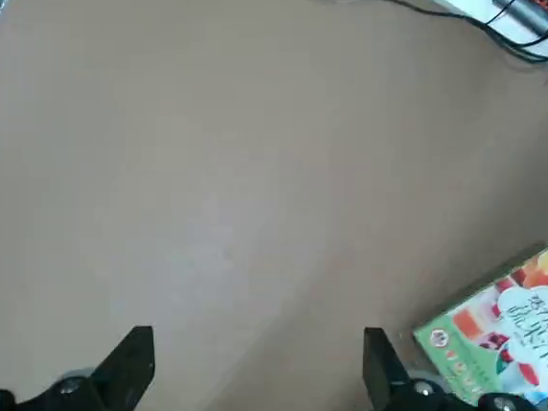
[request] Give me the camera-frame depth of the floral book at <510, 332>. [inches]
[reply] 21.0 in
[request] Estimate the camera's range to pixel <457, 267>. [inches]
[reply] 22.0 in
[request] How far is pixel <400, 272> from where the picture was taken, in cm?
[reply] 57.3 cm
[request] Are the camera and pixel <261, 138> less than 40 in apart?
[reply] Yes
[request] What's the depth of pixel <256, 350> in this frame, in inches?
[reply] 23.6 in
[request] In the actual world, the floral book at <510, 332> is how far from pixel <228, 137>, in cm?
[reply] 52.9 cm
